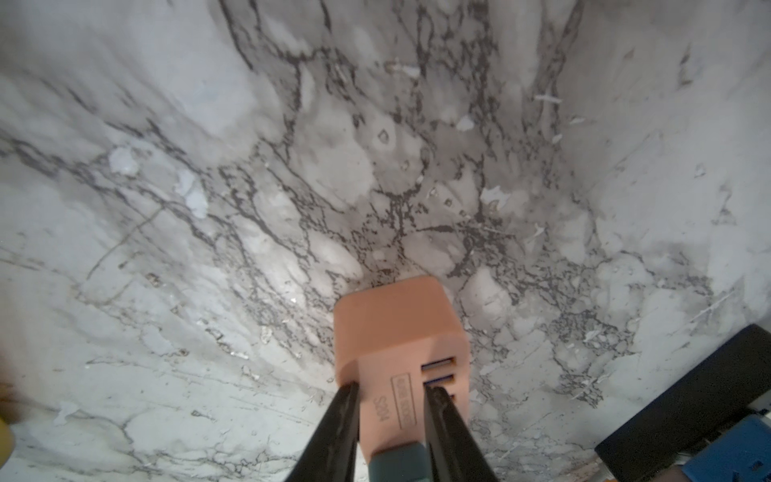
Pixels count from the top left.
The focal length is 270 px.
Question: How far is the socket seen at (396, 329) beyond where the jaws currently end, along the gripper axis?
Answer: 1.1 centimetres

